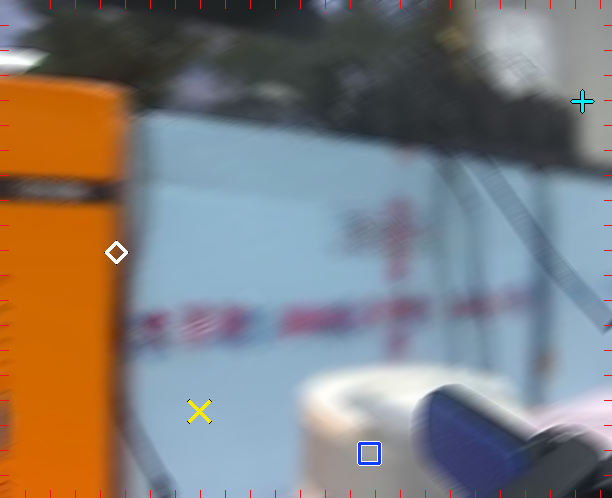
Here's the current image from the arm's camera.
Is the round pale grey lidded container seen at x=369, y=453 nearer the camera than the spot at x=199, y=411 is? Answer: yes
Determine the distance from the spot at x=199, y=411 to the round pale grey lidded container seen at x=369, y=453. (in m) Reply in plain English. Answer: distance from the spot at x=199, y=411 to the round pale grey lidded container seen at x=369, y=453 is roughly 0.270 meters
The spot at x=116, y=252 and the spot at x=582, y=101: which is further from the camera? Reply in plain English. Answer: As for the spot at x=116, y=252 and the spot at x=582, y=101, the farther away is the spot at x=582, y=101.
